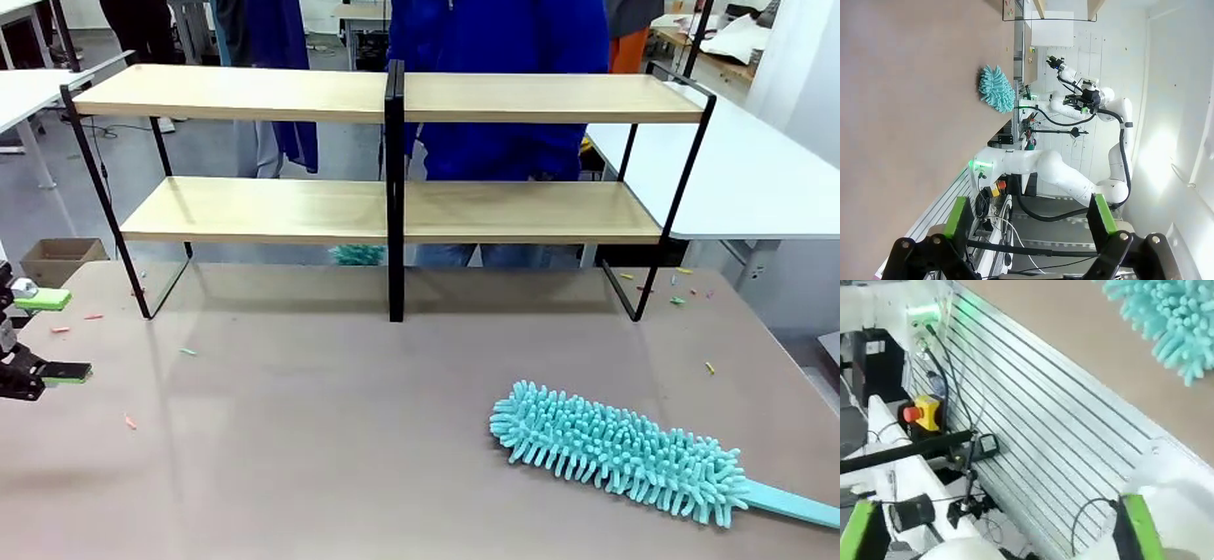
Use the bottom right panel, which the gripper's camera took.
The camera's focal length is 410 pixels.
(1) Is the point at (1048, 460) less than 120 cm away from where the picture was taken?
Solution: yes
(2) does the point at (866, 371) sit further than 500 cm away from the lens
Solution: no
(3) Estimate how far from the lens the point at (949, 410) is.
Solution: approx. 103.8 cm
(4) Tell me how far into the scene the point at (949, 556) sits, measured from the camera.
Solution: approx. 36.4 cm
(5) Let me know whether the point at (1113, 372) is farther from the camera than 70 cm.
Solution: no
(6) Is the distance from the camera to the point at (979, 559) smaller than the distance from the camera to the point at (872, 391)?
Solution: yes
